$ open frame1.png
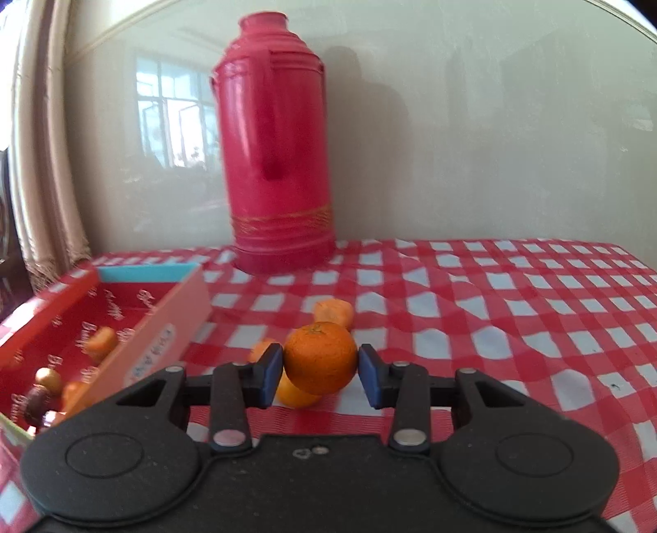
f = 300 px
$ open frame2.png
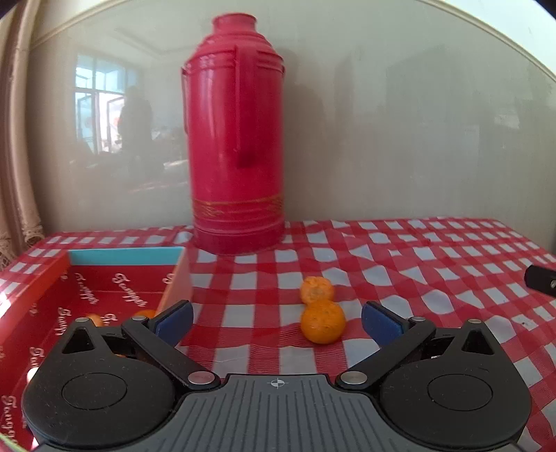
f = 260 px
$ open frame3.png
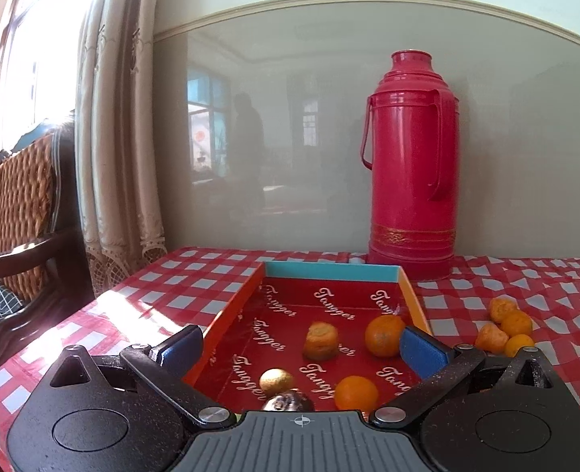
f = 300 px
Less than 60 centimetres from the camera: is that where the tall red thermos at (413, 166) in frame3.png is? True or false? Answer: true
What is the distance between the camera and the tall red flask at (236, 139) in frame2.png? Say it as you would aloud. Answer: thirty centimetres
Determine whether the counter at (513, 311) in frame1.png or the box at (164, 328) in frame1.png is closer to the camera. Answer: the box
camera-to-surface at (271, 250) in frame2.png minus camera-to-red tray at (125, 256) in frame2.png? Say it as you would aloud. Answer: twelve centimetres
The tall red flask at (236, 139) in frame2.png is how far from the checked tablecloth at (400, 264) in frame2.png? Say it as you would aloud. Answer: twenty-seven centimetres
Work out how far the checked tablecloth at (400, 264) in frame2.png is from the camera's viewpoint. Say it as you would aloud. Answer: thirty-two centimetres
